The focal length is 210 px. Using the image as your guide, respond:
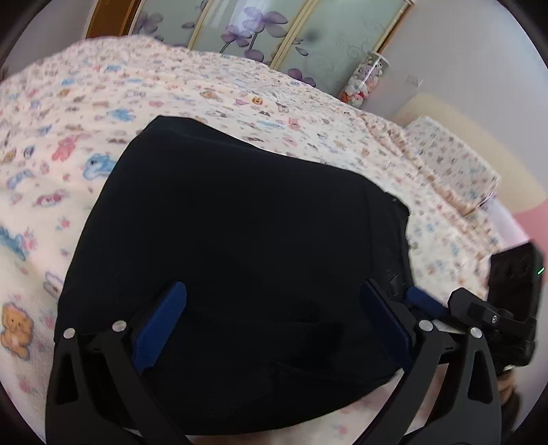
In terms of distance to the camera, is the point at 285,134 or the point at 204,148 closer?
the point at 204,148

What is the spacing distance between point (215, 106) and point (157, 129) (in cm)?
21.8

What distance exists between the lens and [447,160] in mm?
740

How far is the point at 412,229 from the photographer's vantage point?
34.1 cm

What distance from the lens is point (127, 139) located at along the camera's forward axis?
174 mm

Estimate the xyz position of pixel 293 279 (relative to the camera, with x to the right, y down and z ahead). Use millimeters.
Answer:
(11, 33, 120)

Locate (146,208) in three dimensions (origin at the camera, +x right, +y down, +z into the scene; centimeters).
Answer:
(-7.5, -0.9, 10.6)

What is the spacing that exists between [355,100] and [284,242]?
2092 millimetres

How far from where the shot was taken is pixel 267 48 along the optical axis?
1.462m

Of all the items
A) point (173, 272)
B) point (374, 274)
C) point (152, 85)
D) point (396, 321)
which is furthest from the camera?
point (152, 85)

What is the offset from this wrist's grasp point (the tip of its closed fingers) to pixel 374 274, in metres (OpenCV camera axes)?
(0.087, 0.008, 0.032)

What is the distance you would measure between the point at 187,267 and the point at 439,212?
0.723 meters

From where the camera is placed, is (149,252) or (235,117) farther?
(235,117)

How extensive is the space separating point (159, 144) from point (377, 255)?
20.4 cm

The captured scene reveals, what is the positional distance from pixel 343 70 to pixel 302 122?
1974mm

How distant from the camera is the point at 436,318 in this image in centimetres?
15.9

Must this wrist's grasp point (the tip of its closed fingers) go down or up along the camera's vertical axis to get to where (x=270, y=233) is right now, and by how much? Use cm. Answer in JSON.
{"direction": "up", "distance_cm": 2.9}

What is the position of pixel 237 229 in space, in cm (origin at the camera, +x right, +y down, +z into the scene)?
(-2.1, 0.3, 11.9)

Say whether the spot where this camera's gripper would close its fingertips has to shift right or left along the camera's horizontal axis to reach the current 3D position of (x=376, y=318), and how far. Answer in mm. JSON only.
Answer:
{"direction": "right", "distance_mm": 50}

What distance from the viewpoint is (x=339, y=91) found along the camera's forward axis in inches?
73.28

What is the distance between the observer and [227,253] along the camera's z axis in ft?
0.365

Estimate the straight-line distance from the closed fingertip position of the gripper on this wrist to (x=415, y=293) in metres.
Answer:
0.159

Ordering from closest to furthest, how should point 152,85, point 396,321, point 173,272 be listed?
1. point 396,321
2. point 173,272
3. point 152,85

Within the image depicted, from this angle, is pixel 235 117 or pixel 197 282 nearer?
pixel 197 282

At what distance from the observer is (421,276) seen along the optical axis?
245 mm

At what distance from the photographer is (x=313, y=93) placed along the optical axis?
90.2 cm

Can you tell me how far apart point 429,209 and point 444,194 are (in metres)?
0.330
